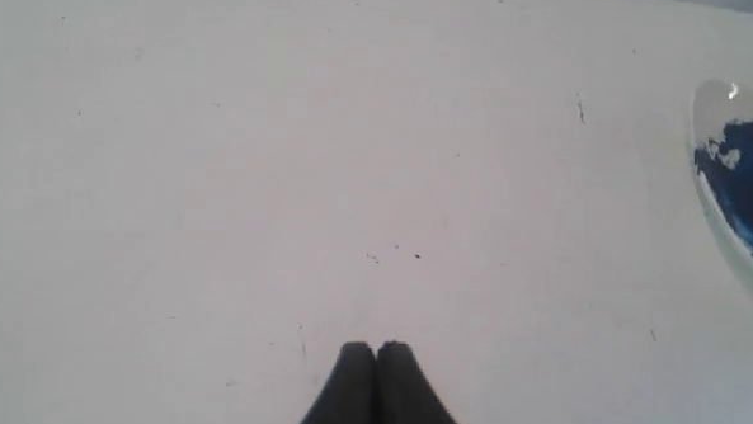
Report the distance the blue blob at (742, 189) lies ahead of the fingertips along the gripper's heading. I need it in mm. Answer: 263 millimetres
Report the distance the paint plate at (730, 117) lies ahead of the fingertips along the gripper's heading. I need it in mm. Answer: 332 millimetres
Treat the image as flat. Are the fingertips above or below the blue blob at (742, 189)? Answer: below
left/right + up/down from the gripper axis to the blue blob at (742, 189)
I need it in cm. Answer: right: 22.5 centimetres; down: 4.4 centimetres
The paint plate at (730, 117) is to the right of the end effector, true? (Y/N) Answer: Y
